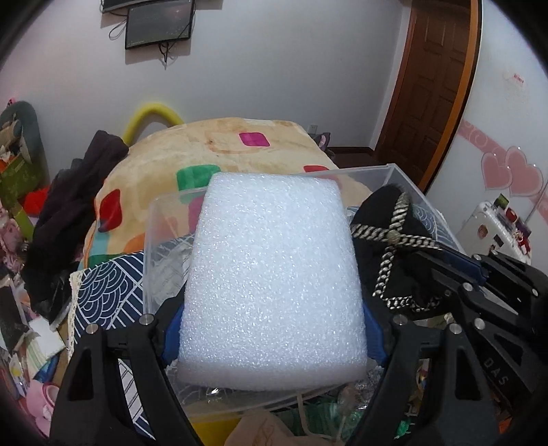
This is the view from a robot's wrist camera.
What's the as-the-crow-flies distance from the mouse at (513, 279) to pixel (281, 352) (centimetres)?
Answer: mouse not visible
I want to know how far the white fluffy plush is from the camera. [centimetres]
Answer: white fluffy plush not found
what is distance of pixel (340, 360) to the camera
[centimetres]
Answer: 6.7
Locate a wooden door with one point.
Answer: (428, 85)
